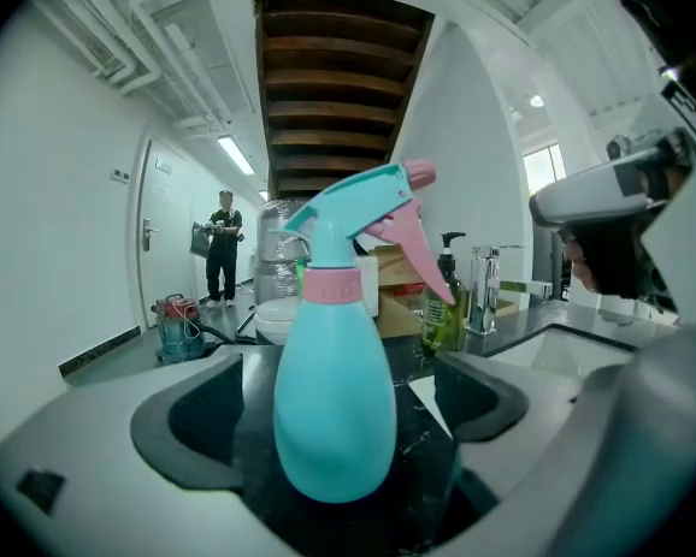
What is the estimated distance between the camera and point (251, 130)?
6.465 ft

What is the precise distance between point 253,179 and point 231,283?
9.691 feet

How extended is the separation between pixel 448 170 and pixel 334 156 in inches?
46.50

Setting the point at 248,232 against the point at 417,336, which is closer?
the point at 417,336

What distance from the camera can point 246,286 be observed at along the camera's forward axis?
367.3 cm

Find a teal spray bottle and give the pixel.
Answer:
[335, 396]

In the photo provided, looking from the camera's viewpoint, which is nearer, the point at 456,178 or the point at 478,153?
the point at 478,153

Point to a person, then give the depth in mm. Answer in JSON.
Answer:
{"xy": [222, 244], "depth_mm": 2085}

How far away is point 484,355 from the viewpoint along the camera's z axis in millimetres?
240

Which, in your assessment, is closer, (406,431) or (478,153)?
(406,431)

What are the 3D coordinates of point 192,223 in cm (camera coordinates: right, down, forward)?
(-219.1, -75.0, 201.3)

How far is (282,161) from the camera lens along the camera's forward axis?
1.606 metres

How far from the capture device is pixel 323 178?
191.3 centimetres

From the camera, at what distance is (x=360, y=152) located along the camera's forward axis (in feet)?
5.436

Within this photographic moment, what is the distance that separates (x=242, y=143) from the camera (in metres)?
2.256

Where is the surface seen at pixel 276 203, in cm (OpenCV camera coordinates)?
(-50.8, -52.5, 117.2)

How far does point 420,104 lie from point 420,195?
0.893m

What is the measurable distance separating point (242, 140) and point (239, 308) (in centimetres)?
258.3

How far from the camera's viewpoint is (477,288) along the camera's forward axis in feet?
1.001
